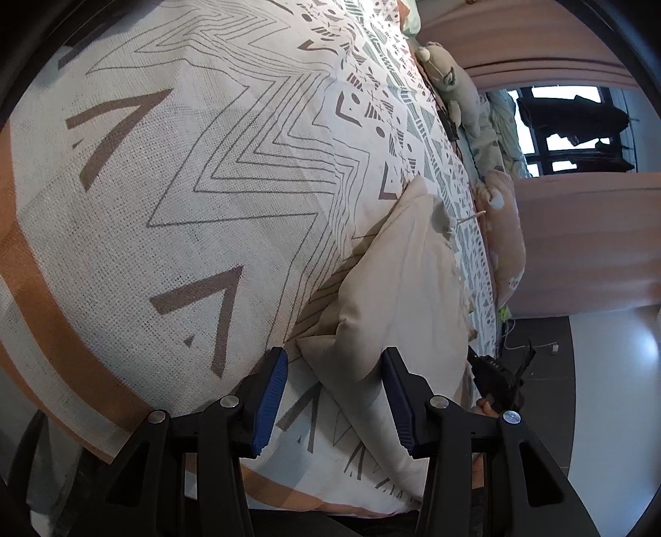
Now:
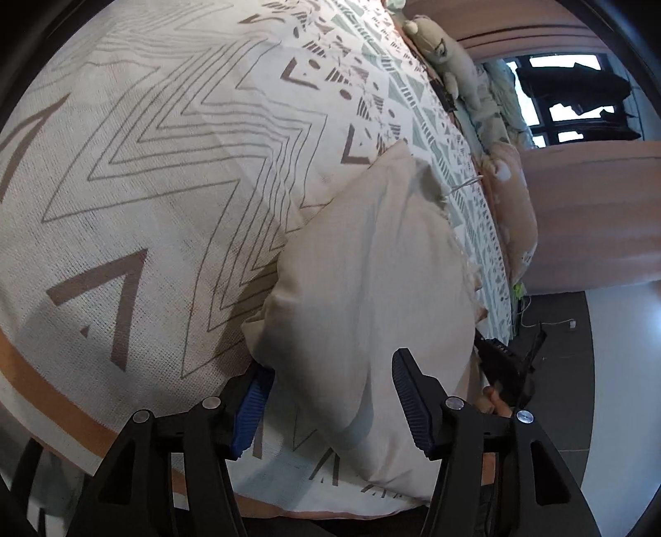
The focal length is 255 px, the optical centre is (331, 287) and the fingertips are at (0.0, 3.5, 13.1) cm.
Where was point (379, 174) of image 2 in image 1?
[409, 213]
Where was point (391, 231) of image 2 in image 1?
[415, 264]
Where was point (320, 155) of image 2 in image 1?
[365, 191]
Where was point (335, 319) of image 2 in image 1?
[377, 338]
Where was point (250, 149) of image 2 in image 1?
[325, 186]
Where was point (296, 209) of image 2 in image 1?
[349, 240]
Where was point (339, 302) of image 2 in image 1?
[381, 324]
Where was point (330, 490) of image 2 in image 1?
[355, 484]
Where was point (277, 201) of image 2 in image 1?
[338, 233]
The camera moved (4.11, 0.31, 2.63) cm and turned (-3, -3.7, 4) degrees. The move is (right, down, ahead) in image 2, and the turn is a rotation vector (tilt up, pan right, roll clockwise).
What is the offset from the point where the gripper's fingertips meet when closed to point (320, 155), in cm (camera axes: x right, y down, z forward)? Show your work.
In image 1: (365, 191)
Lens distortion: noticeable, but triangulation still works here
Corrected for the turn = (365, 191) rotated by (3, 3.7, -4) degrees = (375, 172)
Disparity in x = 375 - 320 = 55 px
Pixels from centre = 375 - 331 = 44 px
Depth = (focal length · move right - pixels from centre · move ahead) / disparity = (255 · 4.11 - 44 · 2.63) / 55 = (1048.05 - 115.72) / 55 = 932.33 / 55 = 17.0 cm
Right of the camera ≈ -0.8 cm
Down from the camera ≈ -9.7 cm
From the fingertips = (right, down, depth) - fingertips = (-0.8, -9.7, 17.0) - (0.0, 3.5, 13.1) = (-0.8, -13.2, 3.9) cm
Between the fingers? no
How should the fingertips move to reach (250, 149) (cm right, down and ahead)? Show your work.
In image 1: (325, 186)
Lens distortion: too large to triangulate
Depth by eye ≈ 11.7 cm
Right of the camera ≈ -4.3 cm
Down from the camera ≈ -7.4 cm
From the fingertips = (right, down, depth) - fingertips = (-4.3, -7.4, 11.7) - (0.0, 3.5, 13.1) = (-4.3, -10.9, -1.4) cm
Between the fingers? no
